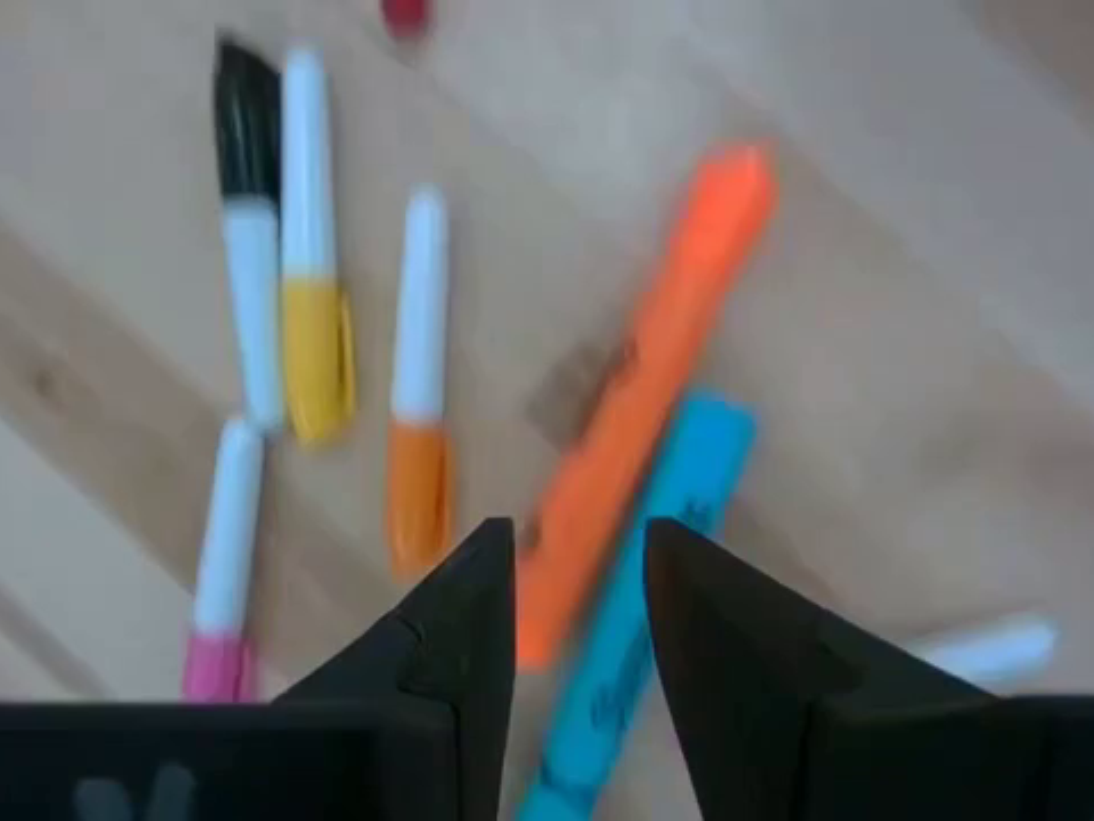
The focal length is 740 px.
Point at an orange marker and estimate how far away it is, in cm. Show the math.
Pixel: (725, 208)
Edges: (605, 391), (665, 419)
Size in the image = √((665 − 605)² + (419 − 391)²) = 66 px
Real size ≈ 1.4 cm
Distance from the camera = focal length × real size ÷ size in the image = 740 × 1.4 ÷ 66 = 15.7 cm
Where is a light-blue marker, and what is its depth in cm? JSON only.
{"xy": [712, 429], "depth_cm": 15.6}
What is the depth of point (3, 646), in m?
0.192
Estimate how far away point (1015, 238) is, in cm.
16.3
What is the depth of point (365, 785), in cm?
3.7
